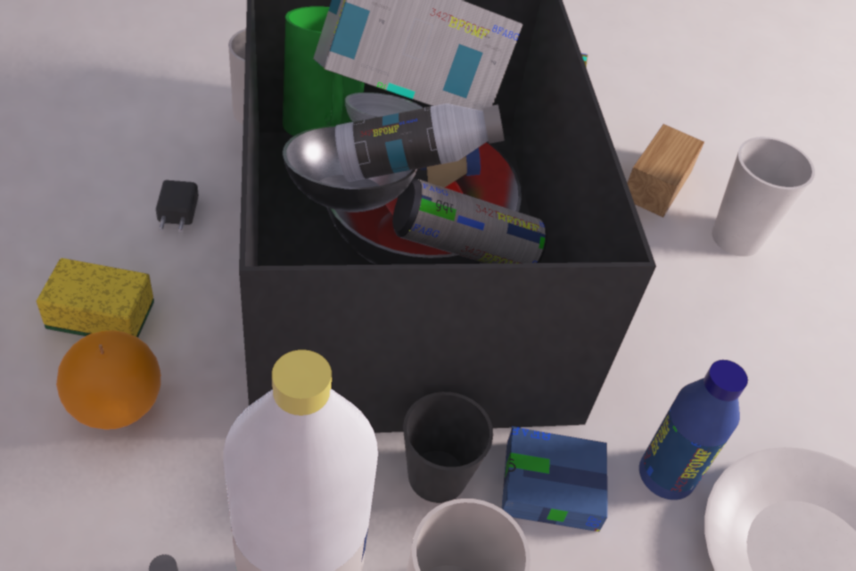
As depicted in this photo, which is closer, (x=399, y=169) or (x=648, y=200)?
(x=399, y=169)

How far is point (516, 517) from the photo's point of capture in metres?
0.772

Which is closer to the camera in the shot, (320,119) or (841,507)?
(841,507)

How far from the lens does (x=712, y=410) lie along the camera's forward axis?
71.0 centimetres

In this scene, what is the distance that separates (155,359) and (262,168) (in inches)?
11.98

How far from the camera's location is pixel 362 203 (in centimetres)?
76.6

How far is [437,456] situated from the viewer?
0.799m

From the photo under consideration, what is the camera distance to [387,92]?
3.349ft

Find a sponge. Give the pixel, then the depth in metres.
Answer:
(94,299), 0.822 metres

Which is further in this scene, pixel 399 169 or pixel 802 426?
pixel 802 426

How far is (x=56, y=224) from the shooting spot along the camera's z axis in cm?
92.7

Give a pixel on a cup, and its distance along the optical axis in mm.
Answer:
(445, 442), 795 mm

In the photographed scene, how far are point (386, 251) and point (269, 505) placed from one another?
38.1cm

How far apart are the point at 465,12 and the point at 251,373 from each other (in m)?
0.357

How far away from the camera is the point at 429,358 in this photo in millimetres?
733

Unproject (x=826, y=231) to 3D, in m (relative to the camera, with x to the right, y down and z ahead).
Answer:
(0.452, -0.061, 1.045)

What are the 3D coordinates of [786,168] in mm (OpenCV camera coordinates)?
(377, -124, 971)

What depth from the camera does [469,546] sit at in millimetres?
706

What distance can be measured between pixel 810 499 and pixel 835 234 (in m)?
0.362
